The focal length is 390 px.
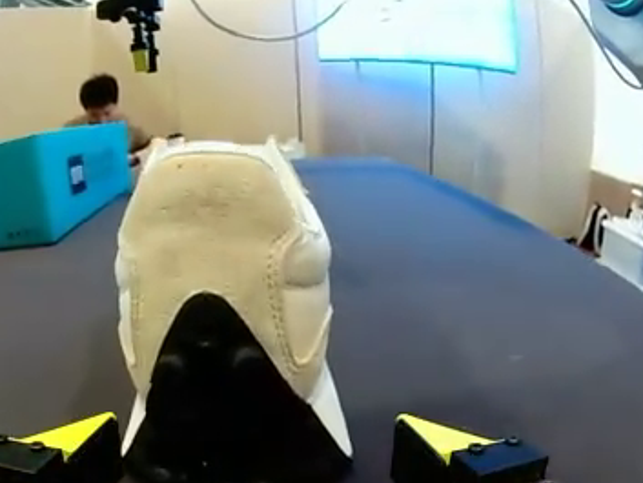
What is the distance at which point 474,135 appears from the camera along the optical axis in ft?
7.172

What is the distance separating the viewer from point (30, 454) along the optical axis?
56 mm

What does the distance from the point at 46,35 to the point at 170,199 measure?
286.7 centimetres

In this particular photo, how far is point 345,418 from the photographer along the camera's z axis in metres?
0.163

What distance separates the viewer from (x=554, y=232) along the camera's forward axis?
2.480 m

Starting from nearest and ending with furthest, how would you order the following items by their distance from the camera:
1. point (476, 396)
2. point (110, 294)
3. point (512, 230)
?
point (476, 396) → point (110, 294) → point (512, 230)

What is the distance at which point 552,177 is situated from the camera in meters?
2.296

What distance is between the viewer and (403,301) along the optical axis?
0.277 meters

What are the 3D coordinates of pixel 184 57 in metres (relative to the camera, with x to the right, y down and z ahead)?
(-0.836, -1.222, 2.196)

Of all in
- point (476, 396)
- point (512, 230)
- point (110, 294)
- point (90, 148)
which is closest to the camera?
point (476, 396)

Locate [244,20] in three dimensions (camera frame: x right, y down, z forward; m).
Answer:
(-0.422, -1.399, 2.111)

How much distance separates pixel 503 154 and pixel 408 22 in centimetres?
101.4

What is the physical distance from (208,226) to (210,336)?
0.029m

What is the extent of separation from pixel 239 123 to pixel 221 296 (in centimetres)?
239.4

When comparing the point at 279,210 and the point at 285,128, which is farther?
the point at 285,128

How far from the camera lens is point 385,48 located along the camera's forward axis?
180.5 cm

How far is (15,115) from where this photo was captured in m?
1.815

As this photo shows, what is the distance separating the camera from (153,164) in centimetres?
9.8

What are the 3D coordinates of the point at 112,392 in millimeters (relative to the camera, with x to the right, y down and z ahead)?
(-107, 78, 166)

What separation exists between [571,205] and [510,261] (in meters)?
2.620

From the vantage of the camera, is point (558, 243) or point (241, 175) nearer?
point (241, 175)

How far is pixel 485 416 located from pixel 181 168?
17.1 cm

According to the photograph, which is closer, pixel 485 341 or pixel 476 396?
pixel 476 396
